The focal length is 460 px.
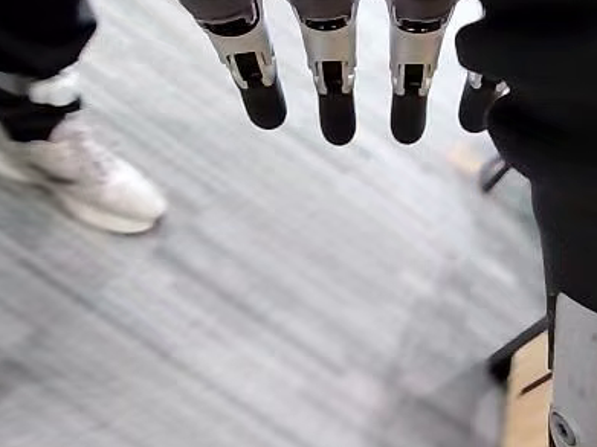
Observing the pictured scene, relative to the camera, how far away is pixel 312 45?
152 millimetres

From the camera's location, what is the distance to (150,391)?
66.8 centimetres

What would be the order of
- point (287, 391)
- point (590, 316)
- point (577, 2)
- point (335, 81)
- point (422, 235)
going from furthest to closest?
point (422, 235)
point (287, 391)
point (335, 81)
point (590, 316)
point (577, 2)

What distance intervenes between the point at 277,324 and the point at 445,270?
1.293 feet

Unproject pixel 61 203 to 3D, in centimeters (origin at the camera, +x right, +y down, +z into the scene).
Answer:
(-34.9, -2.7, 78.2)

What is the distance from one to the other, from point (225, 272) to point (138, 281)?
12.8 cm

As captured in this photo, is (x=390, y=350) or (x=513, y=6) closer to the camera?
(x=513, y=6)

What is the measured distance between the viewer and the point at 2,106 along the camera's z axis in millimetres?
709

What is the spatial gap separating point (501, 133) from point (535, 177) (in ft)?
0.035

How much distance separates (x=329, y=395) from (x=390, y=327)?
0.180 m

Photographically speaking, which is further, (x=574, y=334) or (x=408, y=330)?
(x=408, y=330)

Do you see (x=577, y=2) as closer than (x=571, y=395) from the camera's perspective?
Yes

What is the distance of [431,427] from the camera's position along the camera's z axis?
751 mm

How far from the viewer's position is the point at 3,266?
70.6cm

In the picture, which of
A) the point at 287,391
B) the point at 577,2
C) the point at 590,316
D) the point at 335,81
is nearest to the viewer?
the point at 577,2

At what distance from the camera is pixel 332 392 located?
0.738m

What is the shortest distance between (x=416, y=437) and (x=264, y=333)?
307 mm

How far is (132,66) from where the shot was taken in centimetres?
97.0

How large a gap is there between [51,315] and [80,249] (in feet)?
0.350

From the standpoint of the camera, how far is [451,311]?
2.947 feet

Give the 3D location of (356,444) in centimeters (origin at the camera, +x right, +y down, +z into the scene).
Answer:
(9.0, 34.6, 70.1)

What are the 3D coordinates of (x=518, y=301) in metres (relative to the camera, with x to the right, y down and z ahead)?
(0.495, 0.176, 0.970)

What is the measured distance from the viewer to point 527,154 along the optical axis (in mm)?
77
